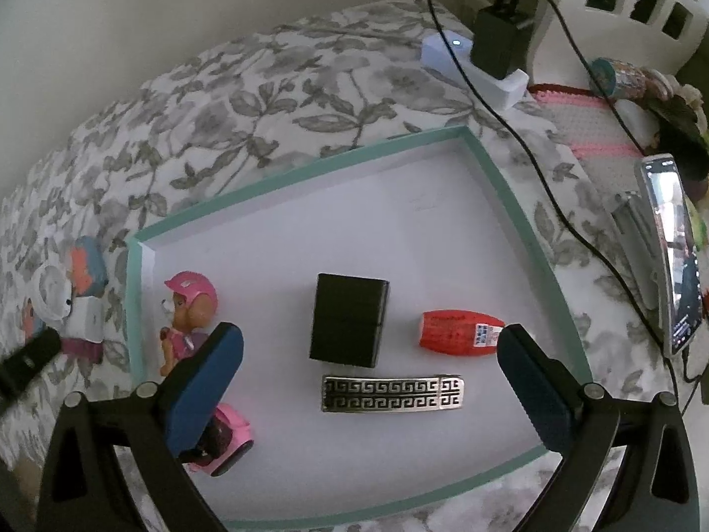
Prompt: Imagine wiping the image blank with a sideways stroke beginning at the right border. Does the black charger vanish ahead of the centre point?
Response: yes

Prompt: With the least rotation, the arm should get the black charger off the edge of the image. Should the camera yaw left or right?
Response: left

